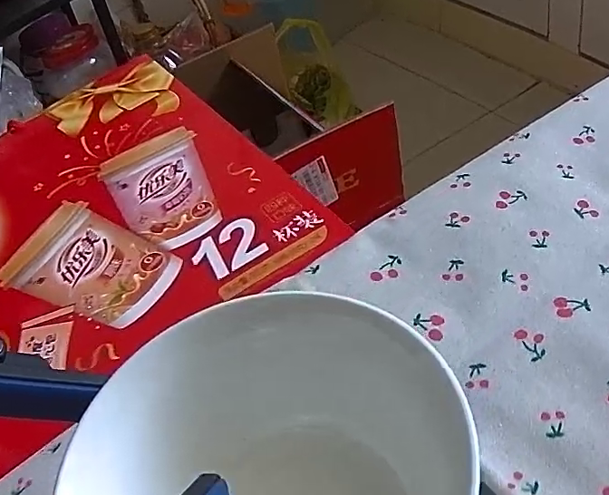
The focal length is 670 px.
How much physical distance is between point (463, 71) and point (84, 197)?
1.180m

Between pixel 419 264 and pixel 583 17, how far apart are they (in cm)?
110.5

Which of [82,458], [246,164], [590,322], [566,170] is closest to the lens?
[82,458]

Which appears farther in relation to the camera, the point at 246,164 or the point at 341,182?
the point at 341,182

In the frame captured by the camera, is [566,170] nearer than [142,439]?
No

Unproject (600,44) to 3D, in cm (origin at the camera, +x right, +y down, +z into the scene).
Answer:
(57.3, -41.7, 120.5)

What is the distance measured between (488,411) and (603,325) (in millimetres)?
71

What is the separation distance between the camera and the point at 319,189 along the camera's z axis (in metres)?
0.805

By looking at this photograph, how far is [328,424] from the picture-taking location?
16.6cm

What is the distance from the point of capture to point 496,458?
25.4cm

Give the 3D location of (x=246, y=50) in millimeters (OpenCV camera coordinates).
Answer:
(-88, -298, 987)

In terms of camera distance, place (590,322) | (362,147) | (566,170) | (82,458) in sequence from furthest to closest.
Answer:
(362,147)
(566,170)
(590,322)
(82,458)

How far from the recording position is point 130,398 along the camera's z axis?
0.163 m

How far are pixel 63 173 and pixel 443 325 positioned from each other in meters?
0.328

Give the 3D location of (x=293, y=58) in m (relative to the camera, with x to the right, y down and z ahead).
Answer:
(-0.026, -0.388, 1.345)

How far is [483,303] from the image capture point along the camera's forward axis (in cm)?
31.0

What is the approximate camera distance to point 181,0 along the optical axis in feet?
5.269

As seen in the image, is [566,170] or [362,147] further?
[362,147]

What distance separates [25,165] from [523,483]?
0.447 meters

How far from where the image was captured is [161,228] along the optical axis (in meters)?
0.429

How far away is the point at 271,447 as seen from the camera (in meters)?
0.167

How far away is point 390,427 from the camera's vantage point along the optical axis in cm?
15.4

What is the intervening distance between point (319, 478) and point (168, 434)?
4.0 cm
